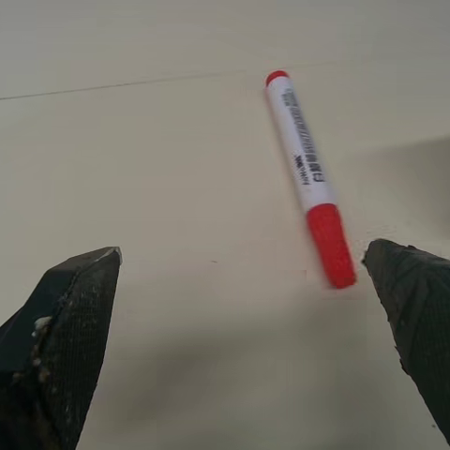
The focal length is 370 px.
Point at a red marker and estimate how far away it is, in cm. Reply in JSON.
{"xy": [317, 199], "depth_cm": 15.9}
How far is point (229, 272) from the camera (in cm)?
13.8
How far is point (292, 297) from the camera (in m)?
0.13
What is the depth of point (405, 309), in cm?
8.0
